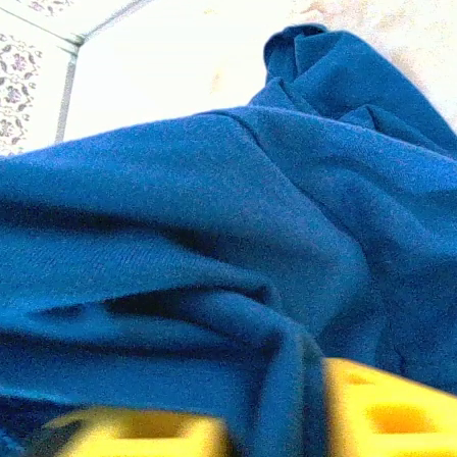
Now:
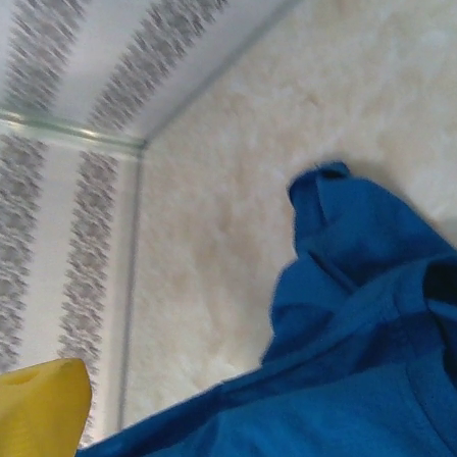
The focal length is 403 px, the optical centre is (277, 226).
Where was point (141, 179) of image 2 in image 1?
[73, 80]
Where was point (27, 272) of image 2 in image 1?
out of view
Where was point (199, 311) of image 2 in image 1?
hidden
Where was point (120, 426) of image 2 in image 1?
hidden
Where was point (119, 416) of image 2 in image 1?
hidden
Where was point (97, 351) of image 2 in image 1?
hidden
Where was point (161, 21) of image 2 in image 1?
out of view
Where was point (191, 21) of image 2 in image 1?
out of view
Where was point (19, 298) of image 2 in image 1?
out of view
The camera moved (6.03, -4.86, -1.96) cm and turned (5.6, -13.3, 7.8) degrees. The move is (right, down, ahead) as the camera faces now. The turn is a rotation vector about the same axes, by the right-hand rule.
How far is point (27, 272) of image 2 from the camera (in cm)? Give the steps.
Same point in image 1: out of view, so can't triangulate
Depth ≈ 71.5 cm
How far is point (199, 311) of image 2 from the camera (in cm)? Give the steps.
Same point in image 1: hidden, so can't triangulate
Depth ≈ 50.7 cm
